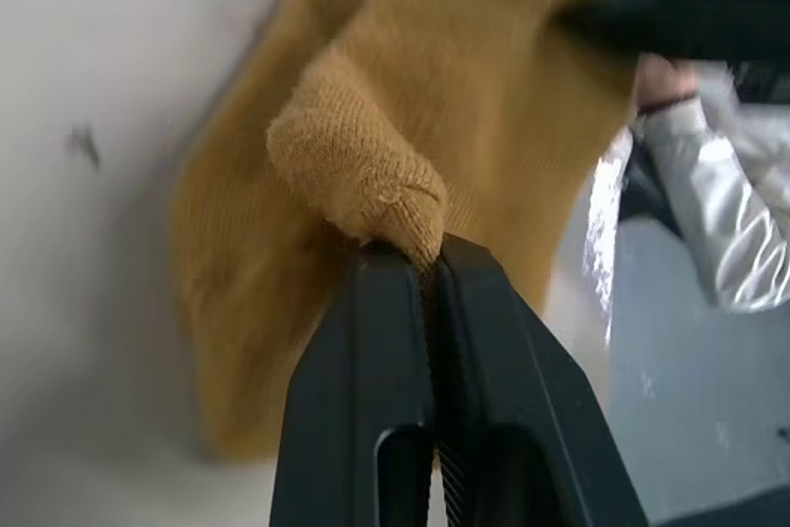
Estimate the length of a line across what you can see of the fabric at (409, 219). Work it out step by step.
Actual size ≈ 8.5 cm
Endpoints: (208, 129), (548, 282)
Size in the image = √((548 - 208)² + (282 - 129)²) = 373 px
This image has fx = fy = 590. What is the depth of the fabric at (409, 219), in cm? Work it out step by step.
Depth = focal length · actual size / size in the image = 590 · 8.5 / 373 = 13.4 cm
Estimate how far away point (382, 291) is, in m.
0.07
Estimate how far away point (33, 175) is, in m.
0.11
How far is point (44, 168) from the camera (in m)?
0.11
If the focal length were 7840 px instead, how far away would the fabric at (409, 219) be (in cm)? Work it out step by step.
Depth = focal length · actual size / size in the image = 7840 · 8.5 / 373 = 178.7 cm
